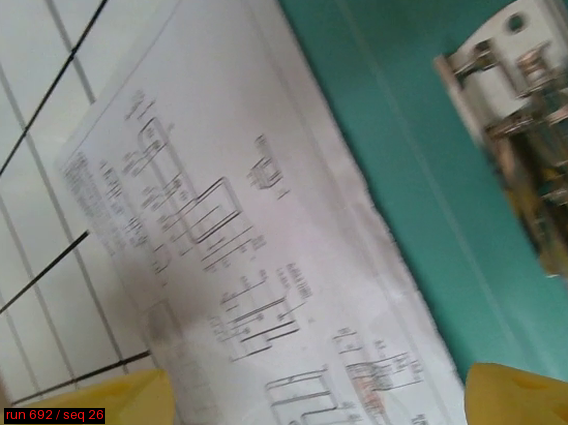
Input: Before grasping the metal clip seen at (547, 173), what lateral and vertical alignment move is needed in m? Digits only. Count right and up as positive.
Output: (0.073, 0.034)
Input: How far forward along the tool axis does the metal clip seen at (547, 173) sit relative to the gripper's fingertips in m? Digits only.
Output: 0.055
